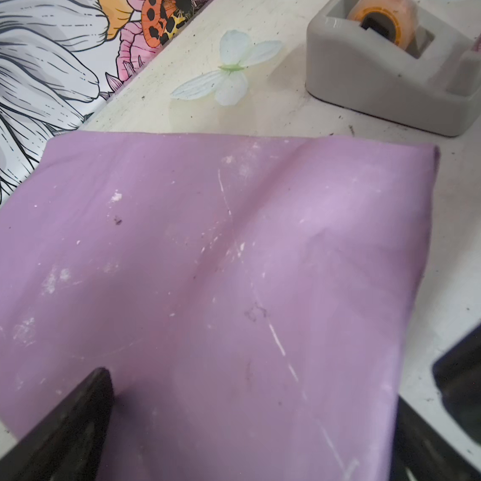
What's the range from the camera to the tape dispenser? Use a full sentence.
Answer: In this image, the depth of the tape dispenser is roughly 17.6 cm.
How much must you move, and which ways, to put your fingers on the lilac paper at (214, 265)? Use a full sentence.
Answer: Reaching the lilac paper means the fingers travel 0.6 cm to the left, 3.0 cm up and 2.2 cm forward.
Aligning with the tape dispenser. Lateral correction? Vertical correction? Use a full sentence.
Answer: The gripper is lined up with the tape dispenser once it moves 10.2 cm to the right and 9.1 cm up.
